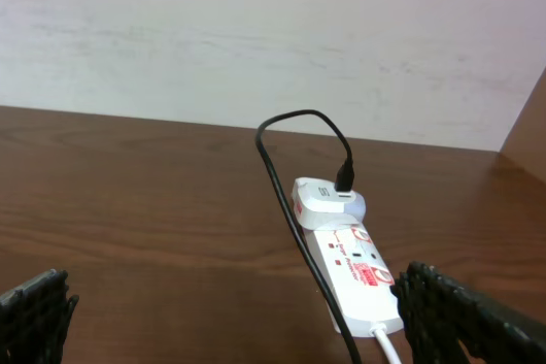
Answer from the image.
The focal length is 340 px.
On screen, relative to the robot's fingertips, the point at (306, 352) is lower.
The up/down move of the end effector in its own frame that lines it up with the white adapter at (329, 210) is 102 mm down.
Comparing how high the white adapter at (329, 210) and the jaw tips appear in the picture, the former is higher.
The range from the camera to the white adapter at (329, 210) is 342 mm.
